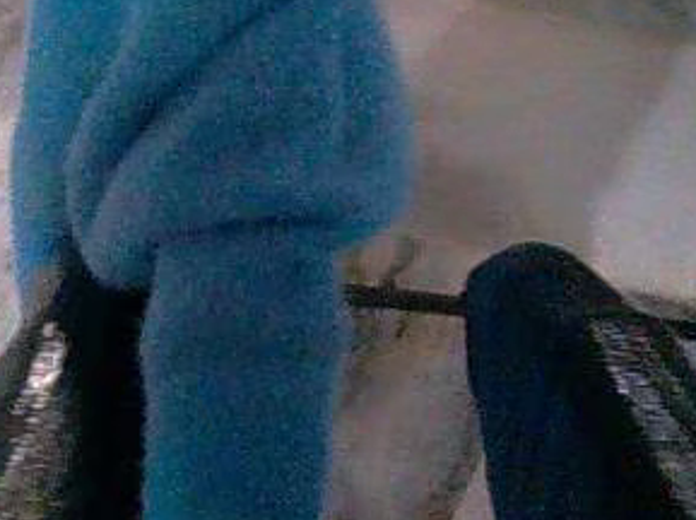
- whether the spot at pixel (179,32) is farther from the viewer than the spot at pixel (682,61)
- no
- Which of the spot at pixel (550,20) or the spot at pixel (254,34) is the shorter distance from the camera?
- the spot at pixel (254,34)
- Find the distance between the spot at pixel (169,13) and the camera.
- 0.076 meters
